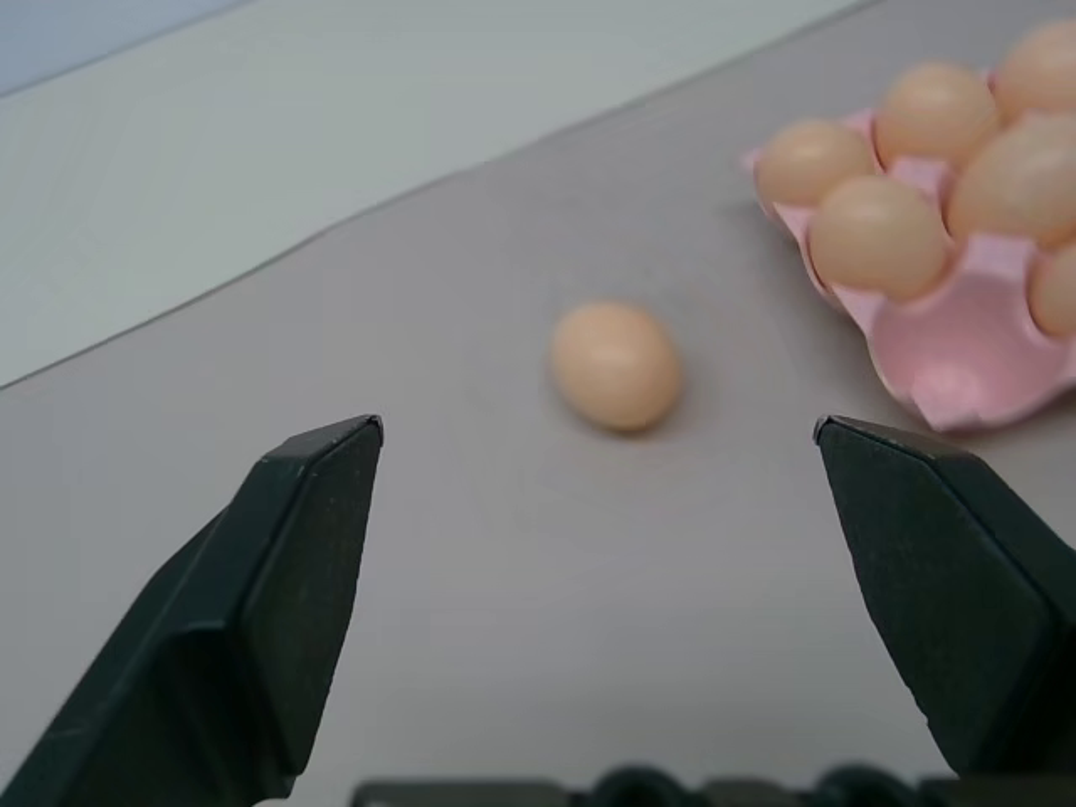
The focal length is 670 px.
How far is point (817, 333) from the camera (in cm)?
23.5
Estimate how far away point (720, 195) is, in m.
0.291
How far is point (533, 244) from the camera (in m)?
0.295
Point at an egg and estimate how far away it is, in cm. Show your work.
Location: (617, 365)
Opposite edges: (550, 367), (681, 367)
Apparent span = 681 - 550 = 131 px
Real span ≈ 4.2 cm
Distance = focal length * real span / apparent span = 670 * 4.2 / 131 = 21.5 cm
